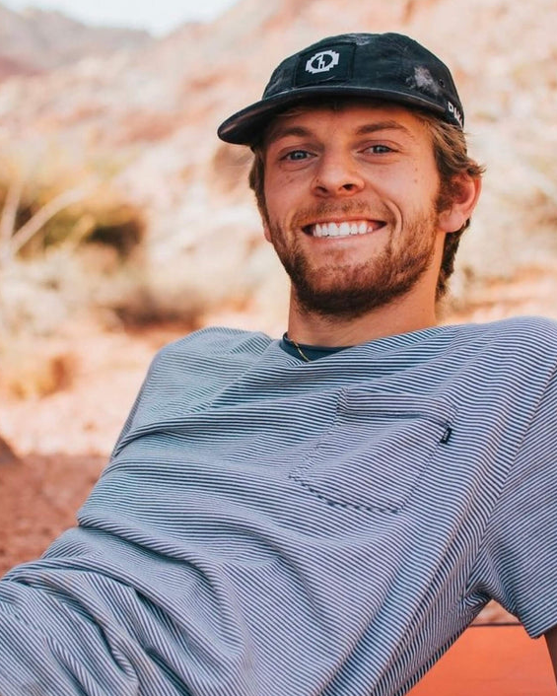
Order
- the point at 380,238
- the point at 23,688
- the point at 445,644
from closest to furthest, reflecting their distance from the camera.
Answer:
the point at 23,688, the point at 445,644, the point at 380,238

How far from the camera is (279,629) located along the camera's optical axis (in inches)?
51.1

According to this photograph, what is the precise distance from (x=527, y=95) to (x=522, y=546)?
31.5 ft

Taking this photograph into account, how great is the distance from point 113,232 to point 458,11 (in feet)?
20.3

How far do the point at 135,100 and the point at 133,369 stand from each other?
1462 centimetres

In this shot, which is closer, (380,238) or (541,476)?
(541,476)

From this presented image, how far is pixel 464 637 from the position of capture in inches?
89.0

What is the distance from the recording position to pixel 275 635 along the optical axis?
1.29m

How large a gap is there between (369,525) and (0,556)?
3.49 metres

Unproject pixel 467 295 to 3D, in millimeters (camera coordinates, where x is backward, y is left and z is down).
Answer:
(-8036, -1643, -458)

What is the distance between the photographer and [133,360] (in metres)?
10.4

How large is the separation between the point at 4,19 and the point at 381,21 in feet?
95.7

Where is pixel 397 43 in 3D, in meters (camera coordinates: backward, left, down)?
(-1.73, -0.22, -0.57)

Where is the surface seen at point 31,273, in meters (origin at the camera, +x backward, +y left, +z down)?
(-11.37, 3.06, -0.92)

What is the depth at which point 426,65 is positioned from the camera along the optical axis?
1747 millimetres

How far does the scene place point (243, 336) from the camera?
6.76 ft

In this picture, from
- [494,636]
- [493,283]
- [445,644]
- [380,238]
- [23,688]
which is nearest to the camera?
[23,688]

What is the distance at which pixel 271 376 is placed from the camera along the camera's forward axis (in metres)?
1.64

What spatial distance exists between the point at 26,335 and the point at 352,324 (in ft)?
30.4

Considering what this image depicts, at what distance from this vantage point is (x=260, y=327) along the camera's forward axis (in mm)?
10101

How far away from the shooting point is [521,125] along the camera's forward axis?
371 inches

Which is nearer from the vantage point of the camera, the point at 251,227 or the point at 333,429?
the point at 333,429
